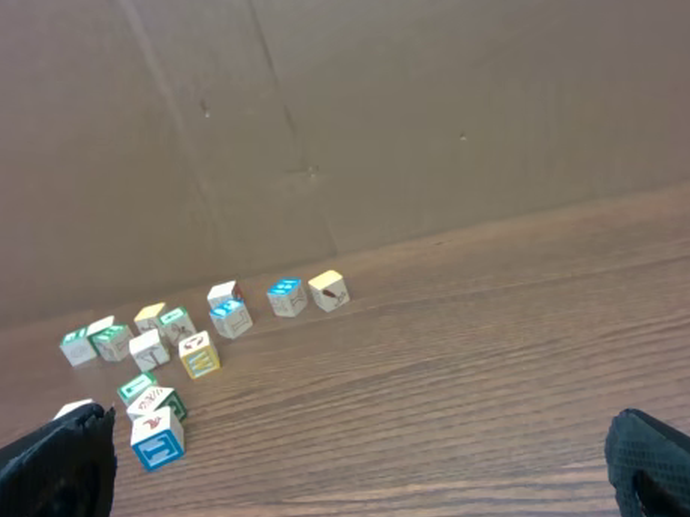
Point 638,158 closer than point 121,457? (yes/no) Answer: no
So how much further back is point 402,344 than point 364,474, then? Answer in millimeters. Answer: ~113 mm
Which lies at a shorter distance from the camera: point 513,343 or point 433,166? Answer: point 513,343
Please tell me the depth of point 408,199 as seen from the camera. Answer in millimeters. Answer: ~610 mm
Any idea how far point 364,474 is from point 408,199? Answer in millimeters. Answer: ~367 mm
